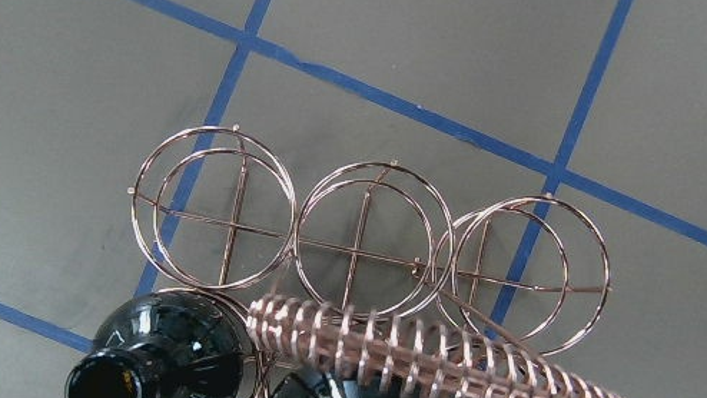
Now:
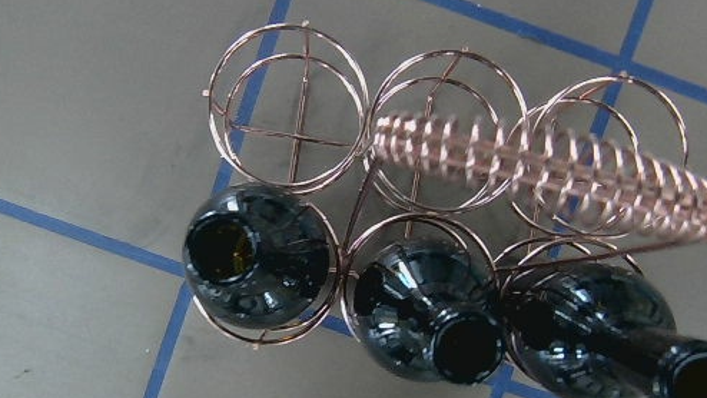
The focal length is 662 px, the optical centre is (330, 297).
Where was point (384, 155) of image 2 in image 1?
[255, 338]
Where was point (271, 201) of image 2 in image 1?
[184, 314]
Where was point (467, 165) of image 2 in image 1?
[336, 355]
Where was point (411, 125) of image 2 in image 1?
[282, 312]
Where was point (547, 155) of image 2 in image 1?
[419, 353]
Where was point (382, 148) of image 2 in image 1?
[254, 331]
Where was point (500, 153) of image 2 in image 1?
[369, 347]
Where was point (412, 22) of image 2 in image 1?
[353, 119]
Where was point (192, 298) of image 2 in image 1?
hidden
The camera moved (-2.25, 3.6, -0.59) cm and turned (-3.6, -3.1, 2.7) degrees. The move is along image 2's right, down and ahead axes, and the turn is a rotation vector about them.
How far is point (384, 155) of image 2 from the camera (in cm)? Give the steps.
In image 1: (255, 338)
Lens distortion: small
Without the rotation = (255, 338) rotated by (3.6, 3.1, -2.7) degrees = (292, 299)
Parallax in y = 299 - 155 = 144 px
Pixels from centre = 299 - 297 = 2 px
Depth = (focal length · move down - pixels from centre · move ahead) / parallax = (662 · 3.6 - 2 · (-0.59)) / 144 = (2383.2 - (-1.18)) / 144 = 2384.38 / 144 = 16.6 cm
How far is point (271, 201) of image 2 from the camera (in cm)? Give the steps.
In image 1: (184, 314)
Lens distortion: small
Without the rotation = (184, 314) rotated by (3.6, 3.1, -2.7) degrees = (221, 278)
Parallax in y = 278 - 201 = 77 px
Pixels from centre = 278 - 297 = -19 px
Depth = (focal length · move down - pixels from centre · move ahead) / parallax = (662 · 3.6 - (-19) · (-0.59)) / 77 = (2383.2 - 11.21) / 77 = 2371.99 / 77 = 30.8 cm
